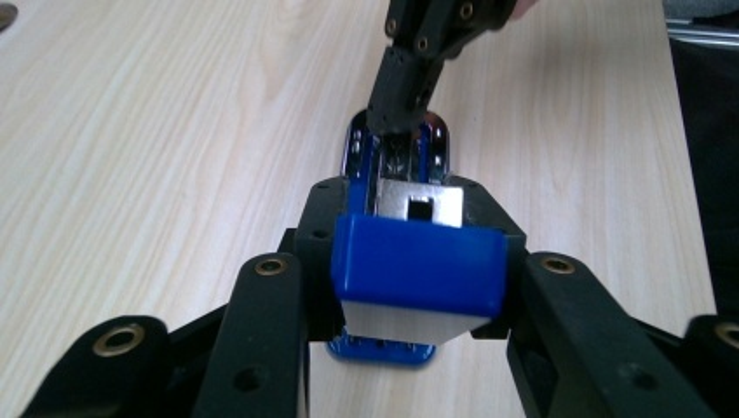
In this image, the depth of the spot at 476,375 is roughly 0.163 meters.
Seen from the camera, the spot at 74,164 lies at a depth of 0.237 meters.
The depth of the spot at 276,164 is 0.222 meters.
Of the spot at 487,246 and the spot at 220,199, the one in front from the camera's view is the spot at 487,246.
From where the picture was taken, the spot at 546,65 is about 0.237 meters away.
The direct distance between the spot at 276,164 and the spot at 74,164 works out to 0.133 meters.
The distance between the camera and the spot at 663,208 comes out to 0.189 meters.
